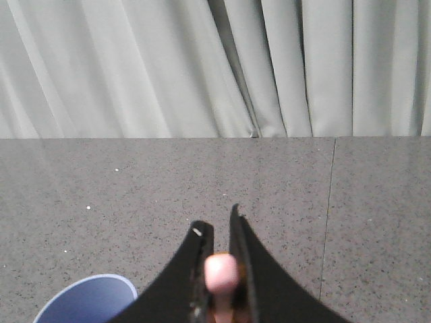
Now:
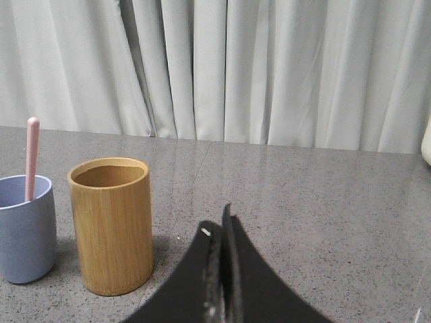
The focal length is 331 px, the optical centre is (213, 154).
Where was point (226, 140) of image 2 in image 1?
[356, 134]
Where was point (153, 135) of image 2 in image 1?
[256, 136]
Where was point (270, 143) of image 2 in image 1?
[426, 133]
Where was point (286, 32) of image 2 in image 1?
out of view
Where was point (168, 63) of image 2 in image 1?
[269, 42]
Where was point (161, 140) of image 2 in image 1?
[267, 141]
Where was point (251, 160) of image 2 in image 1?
[405, 169]
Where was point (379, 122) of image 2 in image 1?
out of view
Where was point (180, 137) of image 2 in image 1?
[291, 135]
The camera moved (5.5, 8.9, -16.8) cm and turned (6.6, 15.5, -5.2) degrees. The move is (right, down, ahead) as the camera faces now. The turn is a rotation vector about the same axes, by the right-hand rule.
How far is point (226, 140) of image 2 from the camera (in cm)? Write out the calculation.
Same point in image 1: (356, 134)
Lens distortion: small
Without the rotation = (356, 134) rotated by (-6.6, -15.5, 5.2) degrees = (258, 181)
Shift in y = 181 − 140 = 41 px
Pixels from centre = 181 − 154 = 27 px
Depth = (focal length × move down − pixels from centre × move ahead) / shift = (331 × 8.9 − 27 × (-16.8)) / 41 = (2945.9 − (-453.6)) / 41 = 3399.5 / 41 = 82.9 cm
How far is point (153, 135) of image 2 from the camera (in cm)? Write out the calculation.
Same point in image 1: (256, 136)
Lens distortion: small
Without the rotation = (256, 136) rotated by (-6.6, -15.5, 5.2) degrees = (166, 174)
Shift in y = 174 − 135 = 39 px
Pixels from centre = 174 − 154 = 20 px
Depth = (focal length × move down − pixels from centre × move ahead) / shift = (331 × 8.9 − 20 × (-16.8)) / 39 = (2945.9 − (-336)) / 39 = 3281.9 / 39 = 84.2 cm
